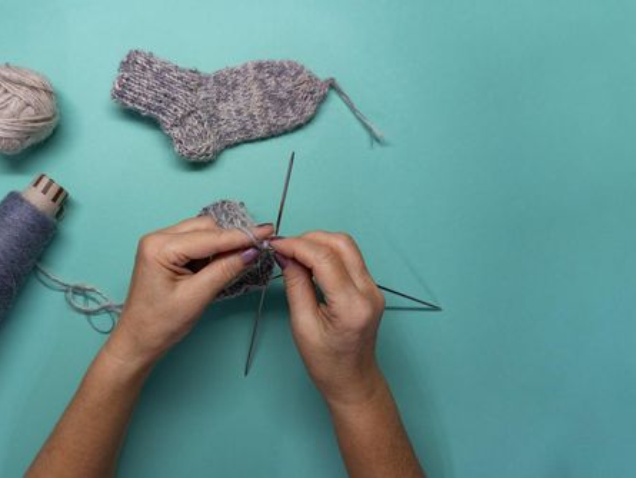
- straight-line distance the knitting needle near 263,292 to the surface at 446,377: 18.9cm
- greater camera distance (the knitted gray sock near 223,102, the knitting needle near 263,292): the knitted gray sock
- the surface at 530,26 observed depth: 60.9cm
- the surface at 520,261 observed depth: 58.9cm
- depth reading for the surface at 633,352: 59.2cm
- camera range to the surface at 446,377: 57.2cm
